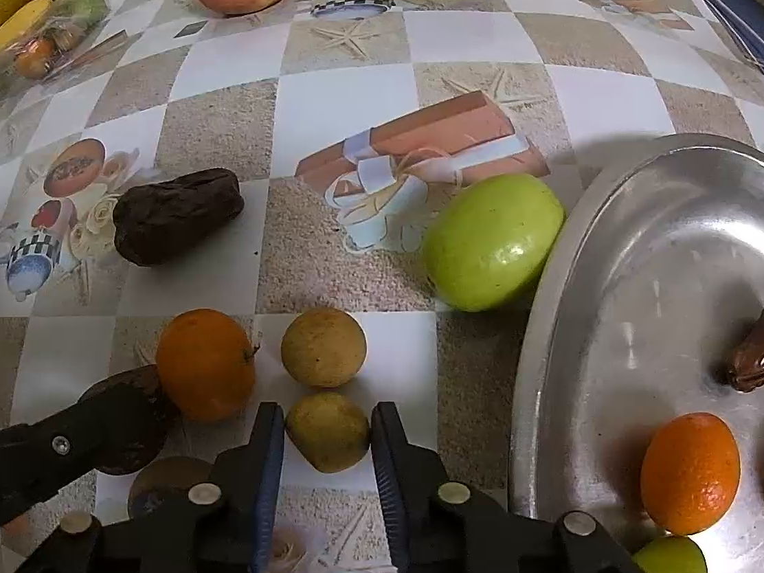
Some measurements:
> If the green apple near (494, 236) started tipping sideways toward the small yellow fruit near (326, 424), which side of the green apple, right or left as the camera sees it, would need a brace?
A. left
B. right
A. left
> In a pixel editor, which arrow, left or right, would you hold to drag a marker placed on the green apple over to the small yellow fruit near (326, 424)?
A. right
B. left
B. left
